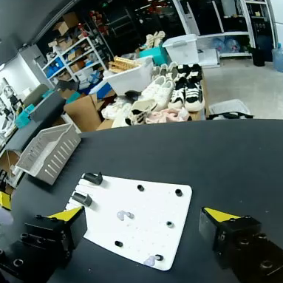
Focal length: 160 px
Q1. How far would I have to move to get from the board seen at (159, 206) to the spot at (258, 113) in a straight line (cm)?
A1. 159.8

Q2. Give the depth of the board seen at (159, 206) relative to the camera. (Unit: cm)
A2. 26.5

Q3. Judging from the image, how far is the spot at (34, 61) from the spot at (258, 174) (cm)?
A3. 569.4

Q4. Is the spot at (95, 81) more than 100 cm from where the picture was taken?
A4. Yes.

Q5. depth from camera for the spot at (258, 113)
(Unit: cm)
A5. 126.6

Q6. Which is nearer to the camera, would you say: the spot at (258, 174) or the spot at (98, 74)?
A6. spot at (258, 174)

